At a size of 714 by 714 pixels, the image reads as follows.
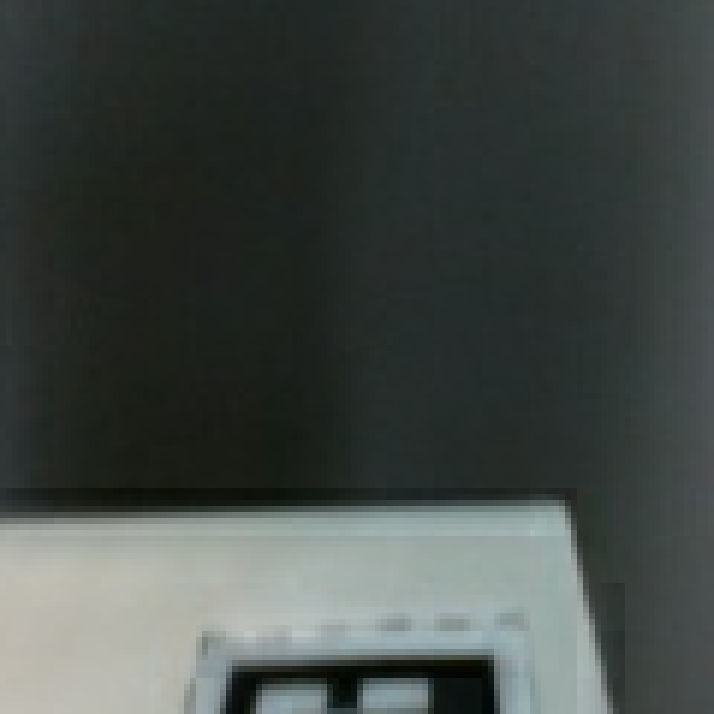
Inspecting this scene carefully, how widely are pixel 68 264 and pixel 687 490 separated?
0.285ft

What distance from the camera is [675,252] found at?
0.125 meters

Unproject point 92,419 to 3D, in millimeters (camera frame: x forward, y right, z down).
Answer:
(132, -36, 5)

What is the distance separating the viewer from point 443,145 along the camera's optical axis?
0.409 feet

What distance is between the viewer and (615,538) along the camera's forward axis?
13.2cm

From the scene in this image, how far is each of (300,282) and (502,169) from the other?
29 mm

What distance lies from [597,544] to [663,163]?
32 mm

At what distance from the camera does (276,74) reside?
0.124 metres

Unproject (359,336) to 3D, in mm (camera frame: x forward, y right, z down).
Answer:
(129, 0, -2)

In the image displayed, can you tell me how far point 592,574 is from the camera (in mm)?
133

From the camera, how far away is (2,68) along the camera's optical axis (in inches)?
4.94

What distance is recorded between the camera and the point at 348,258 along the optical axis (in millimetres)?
127

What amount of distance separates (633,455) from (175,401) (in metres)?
0.064

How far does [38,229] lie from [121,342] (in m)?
0.013

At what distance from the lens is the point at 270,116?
0.125m

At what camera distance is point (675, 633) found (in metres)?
0.134

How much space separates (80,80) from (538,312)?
63mm

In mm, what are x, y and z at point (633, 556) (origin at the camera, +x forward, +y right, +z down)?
(132, 40, 16)
